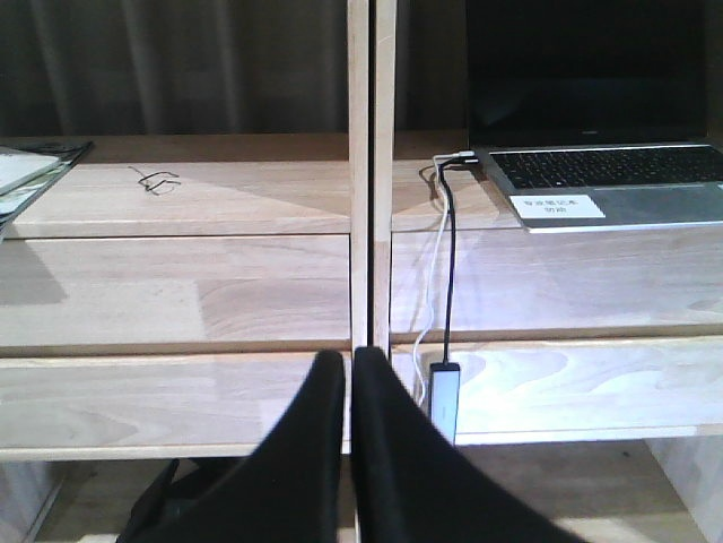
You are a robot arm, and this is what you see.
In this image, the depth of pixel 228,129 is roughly 0.899 m.
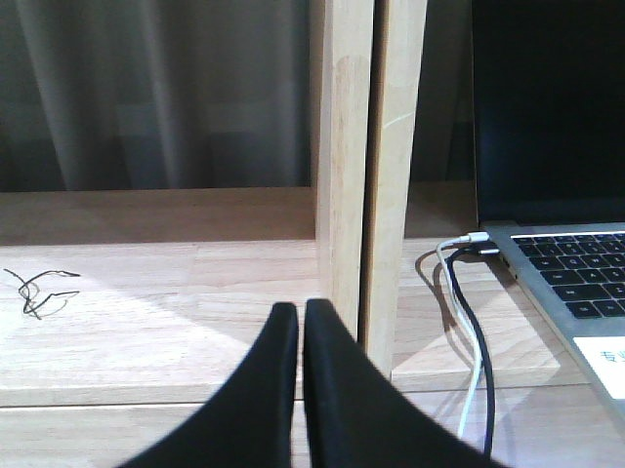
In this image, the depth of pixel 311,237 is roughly 0.464 m.
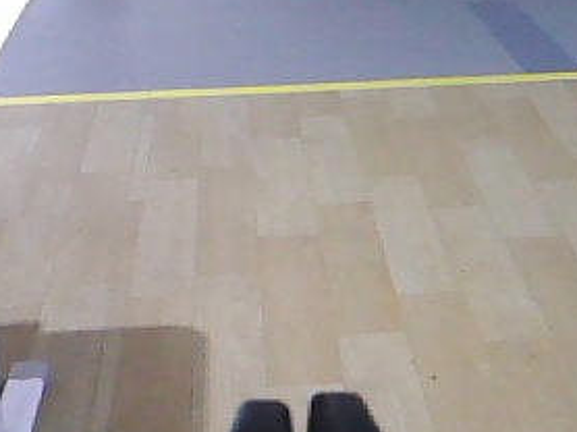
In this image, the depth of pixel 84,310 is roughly 1.829 m.
